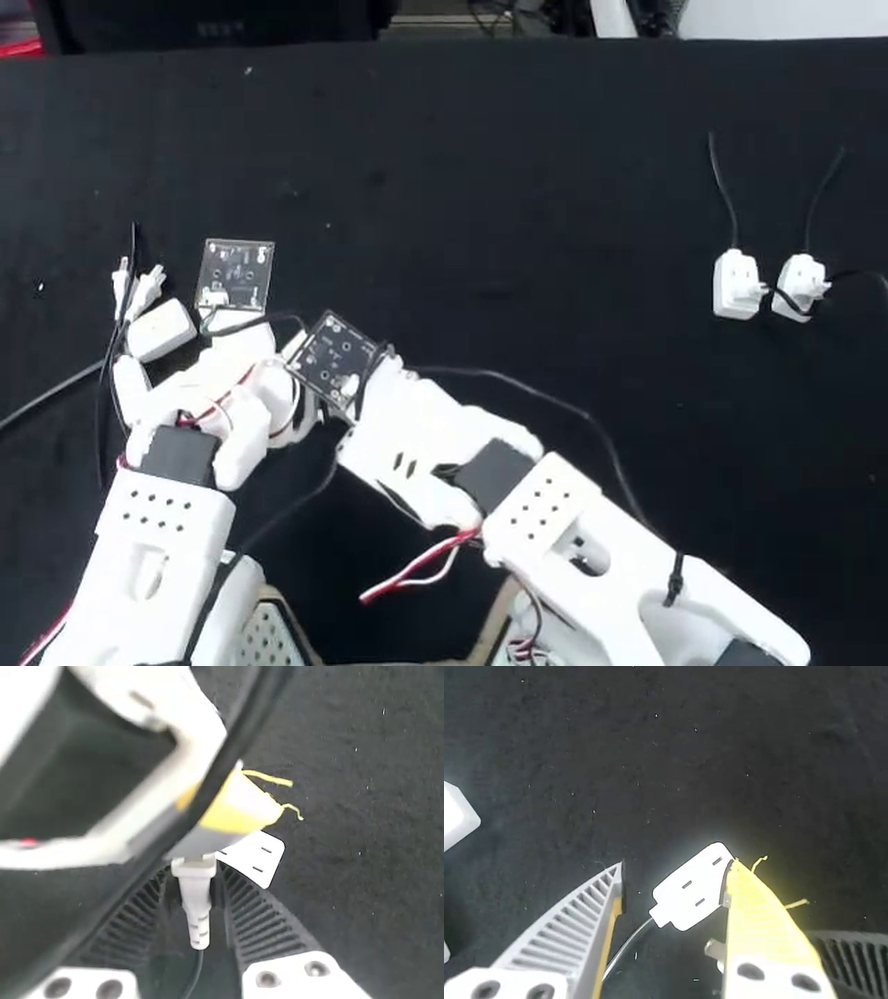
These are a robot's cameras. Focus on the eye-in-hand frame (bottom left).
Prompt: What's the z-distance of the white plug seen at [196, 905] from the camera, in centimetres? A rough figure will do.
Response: approx. 12cm

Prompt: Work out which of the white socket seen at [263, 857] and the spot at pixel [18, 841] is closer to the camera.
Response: the spot at pixel [18, 841]

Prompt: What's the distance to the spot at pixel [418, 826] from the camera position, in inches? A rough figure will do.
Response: approx. 8in

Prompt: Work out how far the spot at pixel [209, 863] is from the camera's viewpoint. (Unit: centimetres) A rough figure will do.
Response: approx. 11cm

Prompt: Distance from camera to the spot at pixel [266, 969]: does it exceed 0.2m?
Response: nope

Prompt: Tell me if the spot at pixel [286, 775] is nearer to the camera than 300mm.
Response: yep

